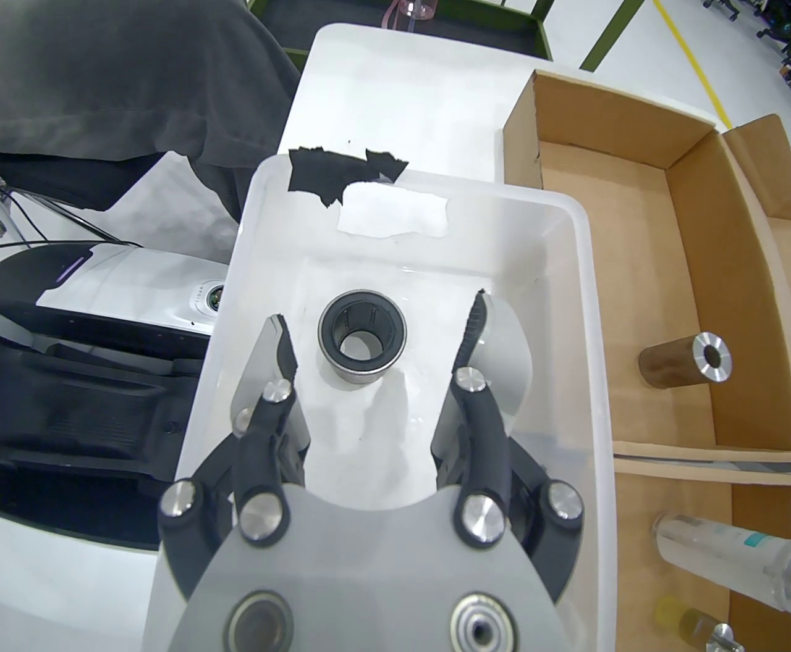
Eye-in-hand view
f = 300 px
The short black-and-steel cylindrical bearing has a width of 52 millimeters.
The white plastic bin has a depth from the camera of 162 millimeters.
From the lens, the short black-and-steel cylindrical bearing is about 169 millimeters away.
